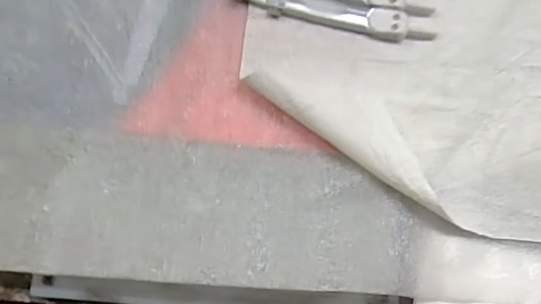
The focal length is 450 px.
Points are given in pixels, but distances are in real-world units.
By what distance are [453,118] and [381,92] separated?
0.154 ft

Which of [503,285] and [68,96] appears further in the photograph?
[68,96]

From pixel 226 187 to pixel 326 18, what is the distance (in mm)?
117

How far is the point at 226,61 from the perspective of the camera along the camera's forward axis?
27.8 cm

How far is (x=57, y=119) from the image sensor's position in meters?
0.28

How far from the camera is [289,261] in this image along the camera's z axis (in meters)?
0.23

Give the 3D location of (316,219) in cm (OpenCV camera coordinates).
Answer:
(2.6, 3.7, 24.5)

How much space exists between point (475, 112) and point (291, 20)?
0.12 m

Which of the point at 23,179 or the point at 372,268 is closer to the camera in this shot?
the point at 372,268

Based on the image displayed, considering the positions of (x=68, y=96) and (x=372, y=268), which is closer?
(x=372, y=268)

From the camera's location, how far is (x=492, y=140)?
25.9 centimetres

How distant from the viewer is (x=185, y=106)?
274 millimetres

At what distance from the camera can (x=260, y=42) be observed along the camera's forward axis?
277mm

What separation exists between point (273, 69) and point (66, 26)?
124 mm

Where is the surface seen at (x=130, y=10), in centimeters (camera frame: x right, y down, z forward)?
(-7.9, -8.1, 28.8)

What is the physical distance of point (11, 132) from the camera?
0.912 ft

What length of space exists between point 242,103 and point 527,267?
7.79 inches

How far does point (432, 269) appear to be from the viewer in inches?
9.61

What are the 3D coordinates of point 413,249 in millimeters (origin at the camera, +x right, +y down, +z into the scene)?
(82, 56, 245)

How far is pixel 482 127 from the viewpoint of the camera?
26.0 cm
